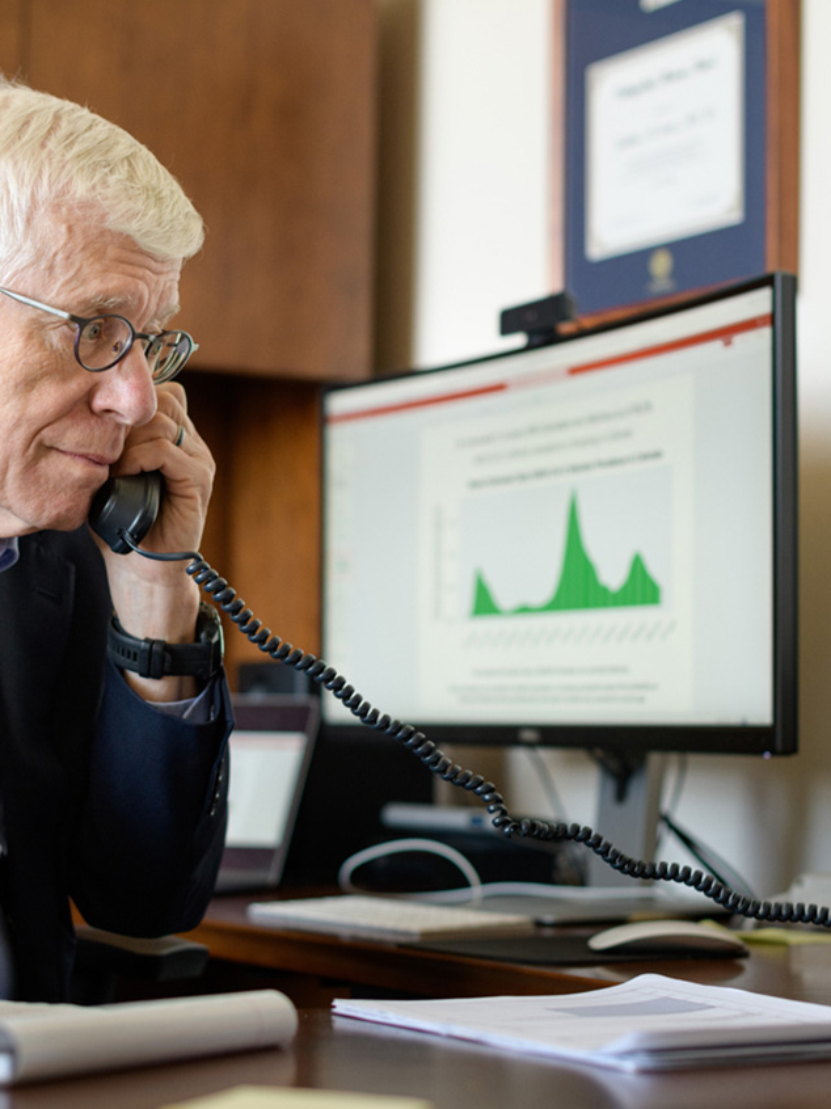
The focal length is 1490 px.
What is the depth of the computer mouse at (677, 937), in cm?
123.6
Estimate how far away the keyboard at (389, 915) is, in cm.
141.1
